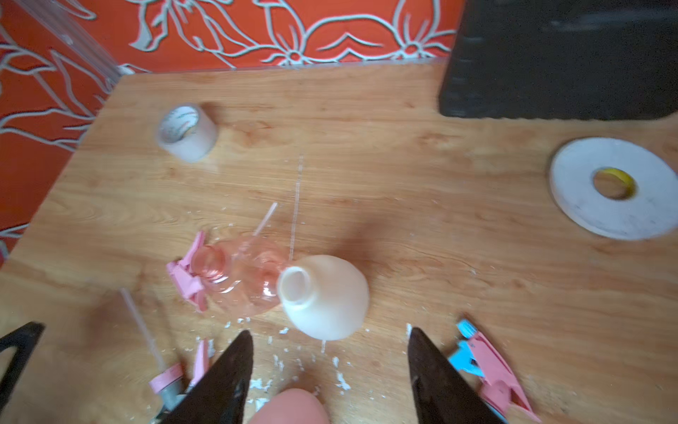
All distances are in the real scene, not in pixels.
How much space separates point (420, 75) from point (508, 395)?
1.394 feet

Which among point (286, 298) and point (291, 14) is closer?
point (286, 298)

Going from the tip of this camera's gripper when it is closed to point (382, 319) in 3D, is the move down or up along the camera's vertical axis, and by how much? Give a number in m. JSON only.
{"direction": "down", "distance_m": 0.076}

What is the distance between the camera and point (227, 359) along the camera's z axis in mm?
77

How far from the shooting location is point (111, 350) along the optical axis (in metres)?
0.34

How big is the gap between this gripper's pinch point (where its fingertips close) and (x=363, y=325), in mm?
213

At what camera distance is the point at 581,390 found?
23.0 cm

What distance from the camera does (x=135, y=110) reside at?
0.54m

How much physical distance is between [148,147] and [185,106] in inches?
5.09

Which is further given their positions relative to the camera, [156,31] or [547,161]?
[156,31]

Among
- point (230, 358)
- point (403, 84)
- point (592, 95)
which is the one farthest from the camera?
point (403, 84)

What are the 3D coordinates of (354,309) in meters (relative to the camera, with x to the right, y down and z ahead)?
(0.022, 0.092, 0.227)

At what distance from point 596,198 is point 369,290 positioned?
0.29 meters

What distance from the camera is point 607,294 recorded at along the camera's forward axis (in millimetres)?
253

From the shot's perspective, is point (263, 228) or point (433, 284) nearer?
point (433, 284)

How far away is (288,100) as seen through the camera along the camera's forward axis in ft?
1.49

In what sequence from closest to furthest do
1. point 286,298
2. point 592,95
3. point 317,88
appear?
point 286,298
point 592,95
point 317,88

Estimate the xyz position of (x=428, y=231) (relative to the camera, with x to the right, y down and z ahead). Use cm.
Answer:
(12.8, 3.1, 31.3)

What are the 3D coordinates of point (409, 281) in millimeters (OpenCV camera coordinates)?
(97, 86, 296)

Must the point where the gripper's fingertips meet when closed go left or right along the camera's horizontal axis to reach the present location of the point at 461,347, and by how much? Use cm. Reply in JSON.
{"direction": "right", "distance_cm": 13.6}

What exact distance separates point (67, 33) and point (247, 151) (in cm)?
52.6

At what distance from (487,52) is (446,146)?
0.409ft

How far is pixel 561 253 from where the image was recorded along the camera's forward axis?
0.902 ft

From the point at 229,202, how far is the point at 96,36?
54.2 centimetres

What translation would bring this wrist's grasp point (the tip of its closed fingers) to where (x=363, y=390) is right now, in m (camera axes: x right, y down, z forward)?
(0.034, 0.140, 0.168)

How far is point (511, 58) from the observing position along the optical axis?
0.25m

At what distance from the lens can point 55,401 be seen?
12.80 inches
